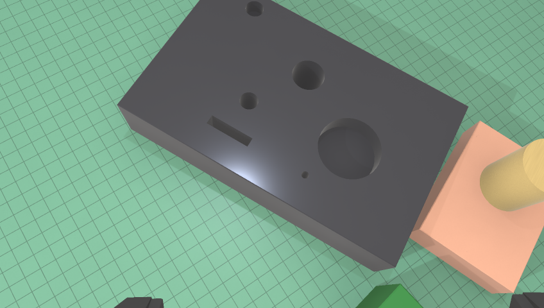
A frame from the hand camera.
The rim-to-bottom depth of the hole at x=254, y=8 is 1 centimetre.
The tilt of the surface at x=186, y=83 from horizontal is 0 deg.
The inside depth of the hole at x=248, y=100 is 2 centimetres.
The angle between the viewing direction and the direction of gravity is 19 deg.
